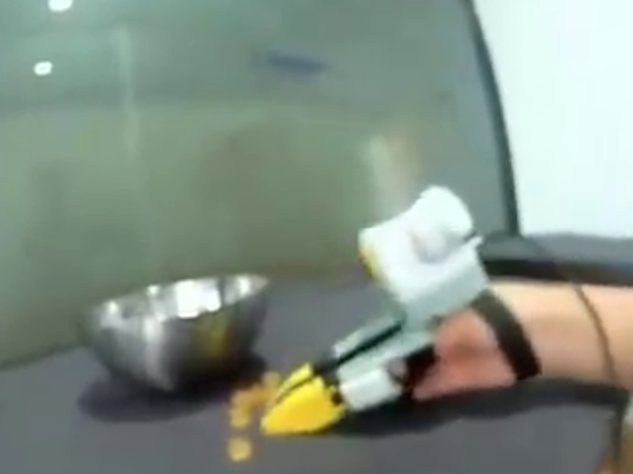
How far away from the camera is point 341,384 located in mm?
261

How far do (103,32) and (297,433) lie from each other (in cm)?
78.2

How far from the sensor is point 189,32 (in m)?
0.782

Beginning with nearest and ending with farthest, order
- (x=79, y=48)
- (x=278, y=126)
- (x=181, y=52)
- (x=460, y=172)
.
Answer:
1. (x=79, y=48)
2. (x=181, y=52)
3. (x=278, y=126)
4. (x=460, y=172)

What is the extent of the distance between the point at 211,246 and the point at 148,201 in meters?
0.154

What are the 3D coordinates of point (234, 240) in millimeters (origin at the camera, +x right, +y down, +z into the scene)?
(-163, 6, 832)

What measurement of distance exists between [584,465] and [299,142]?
0.851 m

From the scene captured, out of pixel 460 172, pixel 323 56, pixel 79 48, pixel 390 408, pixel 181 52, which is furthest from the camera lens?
pixel 460 172

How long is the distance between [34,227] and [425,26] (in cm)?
130.1

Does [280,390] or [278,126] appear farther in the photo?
[278,126]

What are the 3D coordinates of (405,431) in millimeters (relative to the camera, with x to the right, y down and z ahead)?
(65, 130, 260)

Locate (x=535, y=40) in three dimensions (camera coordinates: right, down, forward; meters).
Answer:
(0.877, -0.823, 1.365)

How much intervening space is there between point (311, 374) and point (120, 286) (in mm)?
513

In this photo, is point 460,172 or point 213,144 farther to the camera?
point 460,172

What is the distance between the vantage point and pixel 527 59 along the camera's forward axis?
140.8 cm

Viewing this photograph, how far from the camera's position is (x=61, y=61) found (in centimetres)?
62.0

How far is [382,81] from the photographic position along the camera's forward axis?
1.122 meters

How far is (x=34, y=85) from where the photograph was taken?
0.589m

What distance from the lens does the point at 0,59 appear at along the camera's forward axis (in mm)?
545

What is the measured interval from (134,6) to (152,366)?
0.744m

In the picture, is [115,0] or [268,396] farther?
[115,0]

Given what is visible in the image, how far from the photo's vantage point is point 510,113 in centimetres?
151.3

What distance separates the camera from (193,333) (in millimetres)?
314
